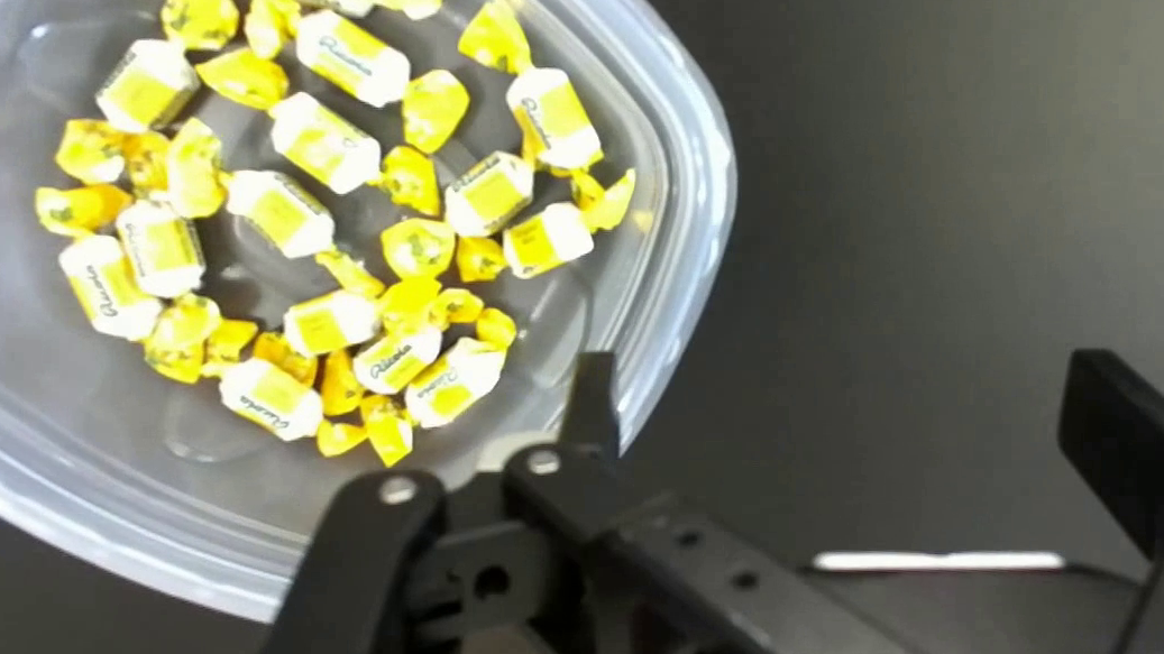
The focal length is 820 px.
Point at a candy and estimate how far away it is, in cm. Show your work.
Pixel: (156, 232)
Endpoints: (144, 201), (181, 295)
Span in pixels = √((181 - 144)² + (295 - 201)²) = 101 px
Real span ≈ 2.5 cm
Depth = focal length × real span / span in pixels = 820 × 2.5 / 101 = 20.3 cm
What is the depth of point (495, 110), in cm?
21.9
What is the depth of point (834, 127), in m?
0.231
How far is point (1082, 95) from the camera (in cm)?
23.5
